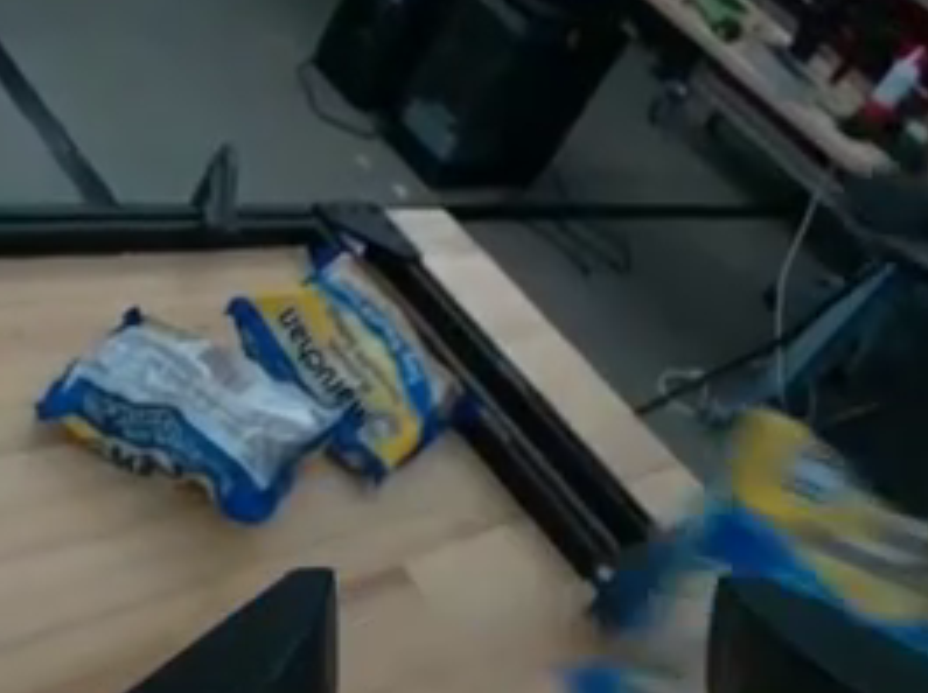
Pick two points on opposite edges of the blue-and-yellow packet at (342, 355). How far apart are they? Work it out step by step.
Physical size ≈ 11.4 cm
Edges: (290, 291), (418, 449)
Size in the image = √((418 − 290)² + (449 − 291)²) = 203 px
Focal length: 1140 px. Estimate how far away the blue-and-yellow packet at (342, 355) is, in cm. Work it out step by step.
Depth = focal length × physical size / size in the image = 1140 × 11.4 / 203 = 64.0 cm
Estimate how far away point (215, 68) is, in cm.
293.6
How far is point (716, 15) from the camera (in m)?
3.05
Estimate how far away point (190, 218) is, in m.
0.71
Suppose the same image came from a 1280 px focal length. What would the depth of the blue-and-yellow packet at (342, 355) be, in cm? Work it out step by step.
Depth = focal length × physical size / size in the image = 1280 × 11.4 / 203 = 71.9 cm
